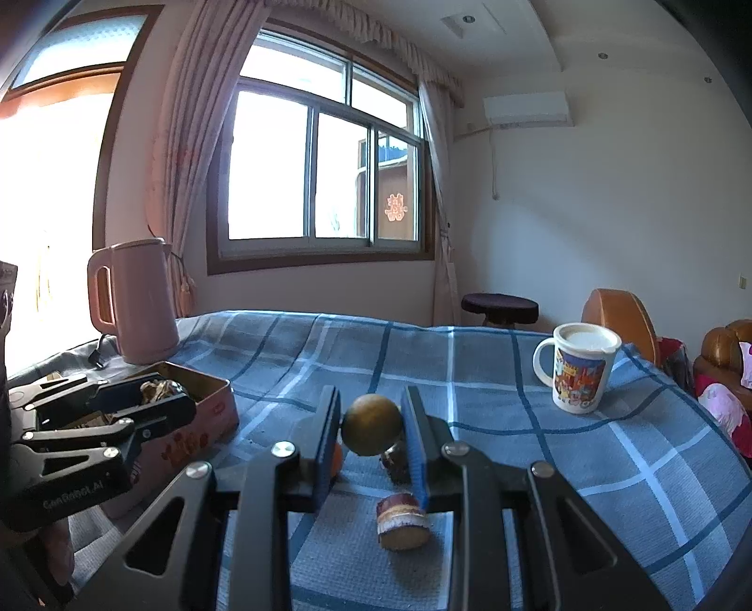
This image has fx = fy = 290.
[request] I need the width of the smooth round tan fruit at pixel x=372, y=423.
[reply] 23 millimeters
